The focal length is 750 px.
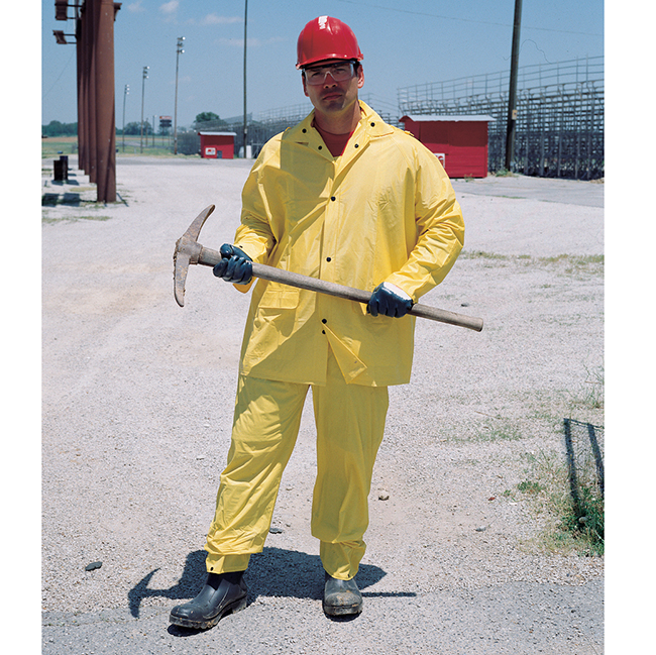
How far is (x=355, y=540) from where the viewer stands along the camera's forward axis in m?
2.84

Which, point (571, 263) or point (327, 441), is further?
point (571, 263)

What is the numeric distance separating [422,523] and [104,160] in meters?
16.1

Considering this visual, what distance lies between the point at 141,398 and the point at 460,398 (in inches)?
86.2

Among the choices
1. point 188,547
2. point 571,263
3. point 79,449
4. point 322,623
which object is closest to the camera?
point 322,623

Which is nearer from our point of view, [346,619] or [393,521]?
[346,619]

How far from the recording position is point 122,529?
3.31 metres

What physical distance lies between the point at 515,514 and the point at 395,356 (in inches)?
49.9

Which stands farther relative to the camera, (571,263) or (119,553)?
(571,263)

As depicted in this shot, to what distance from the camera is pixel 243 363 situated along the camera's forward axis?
2748 mm

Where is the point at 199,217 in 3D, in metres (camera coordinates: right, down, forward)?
(-0.48, -0.41, 2.76)

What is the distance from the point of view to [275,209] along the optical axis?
279cm

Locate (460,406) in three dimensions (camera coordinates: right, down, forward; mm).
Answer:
(893, 529, 5012)

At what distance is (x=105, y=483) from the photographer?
3768 mm

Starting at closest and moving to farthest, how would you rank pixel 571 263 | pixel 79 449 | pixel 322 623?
pixel 322 623, pixel 79 449, pixel 571 263

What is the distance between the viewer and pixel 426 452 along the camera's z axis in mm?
4246

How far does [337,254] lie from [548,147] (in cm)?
2953

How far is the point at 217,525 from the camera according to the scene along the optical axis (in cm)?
268

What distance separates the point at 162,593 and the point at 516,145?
32213mm

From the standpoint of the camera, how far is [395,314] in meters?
2.55

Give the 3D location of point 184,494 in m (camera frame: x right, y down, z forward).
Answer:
(-0.71, 0.82, 3.69)

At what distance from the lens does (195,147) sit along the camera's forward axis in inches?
2331

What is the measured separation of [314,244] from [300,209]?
0.14 meters
